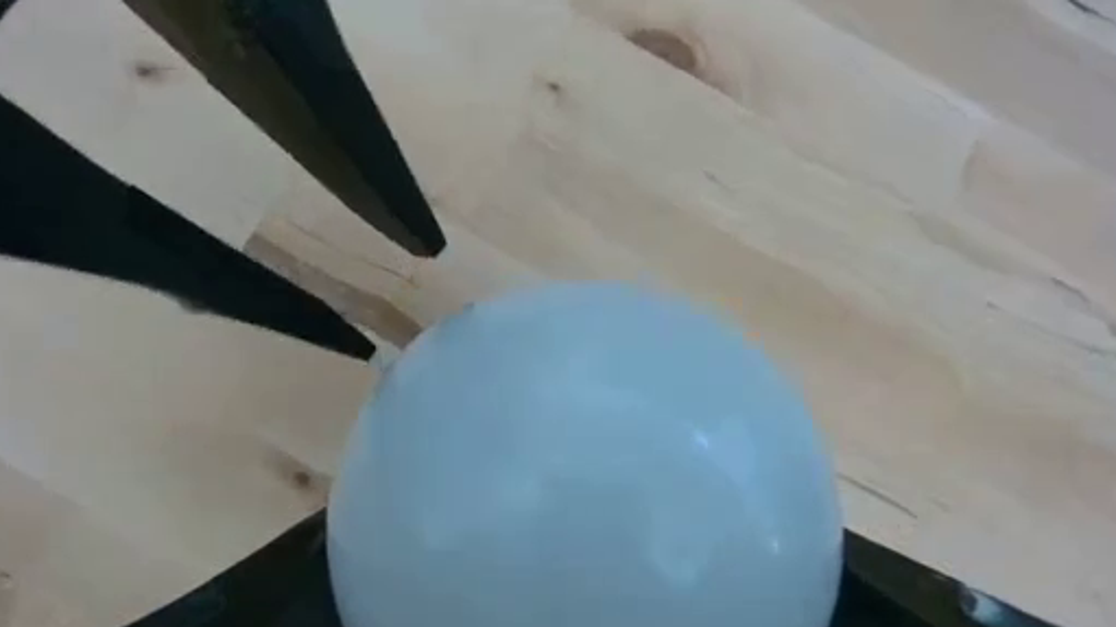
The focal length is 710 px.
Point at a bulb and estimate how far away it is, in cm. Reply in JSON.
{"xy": [588, 525], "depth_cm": 7.0}
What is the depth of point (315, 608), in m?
0.075
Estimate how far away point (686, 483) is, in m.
0.072
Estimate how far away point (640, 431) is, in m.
0.073
